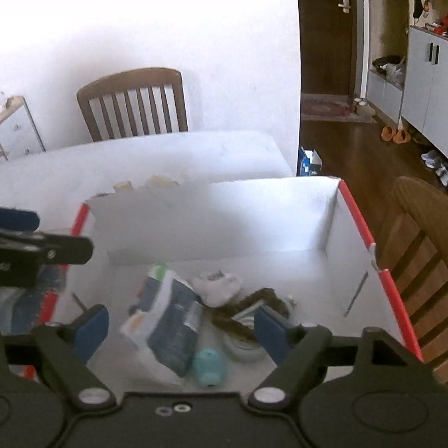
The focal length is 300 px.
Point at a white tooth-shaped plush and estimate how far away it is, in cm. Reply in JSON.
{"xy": [217, 284], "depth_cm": 30.1}
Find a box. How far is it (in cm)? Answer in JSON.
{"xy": [362, 284], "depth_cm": 23.1}
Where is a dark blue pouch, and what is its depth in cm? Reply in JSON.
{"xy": [173, 320], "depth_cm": 27.3}
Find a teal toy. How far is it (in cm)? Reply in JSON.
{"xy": [209, 367], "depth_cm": 25.0}
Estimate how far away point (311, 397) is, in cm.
5.4
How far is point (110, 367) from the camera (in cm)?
28.1
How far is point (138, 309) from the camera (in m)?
0.256
